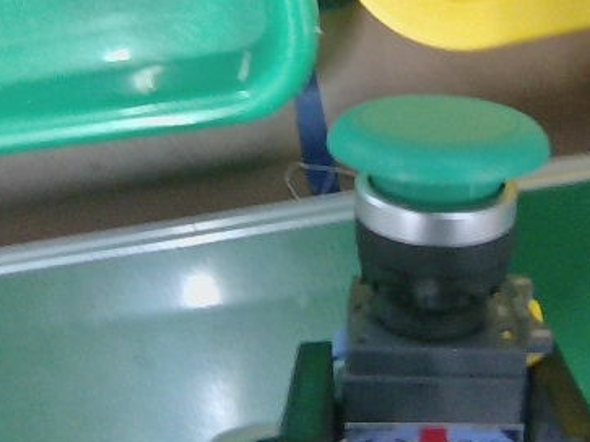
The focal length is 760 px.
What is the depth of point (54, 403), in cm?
20.4
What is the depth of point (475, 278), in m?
0.130
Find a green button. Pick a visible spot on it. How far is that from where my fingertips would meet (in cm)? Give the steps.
Where the fingertips would meet: pixel (424, 385), depth ≈ 16.0 cm
Green button: pixel (428, 150), depth ≈ 12.6 cm
Forward = object depth − fingertip depth = 12.6 − 16.0 = -3.4 cm
Right of the fingertips ≈ -0.2 cm
Down from the fingertips ≈ -5.2 cm
Distance = √(forward² + right² + down²) = √((-3.4)² + (-0.2)² + (-5.2)²) = 6.2 cm
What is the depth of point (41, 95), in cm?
25.7
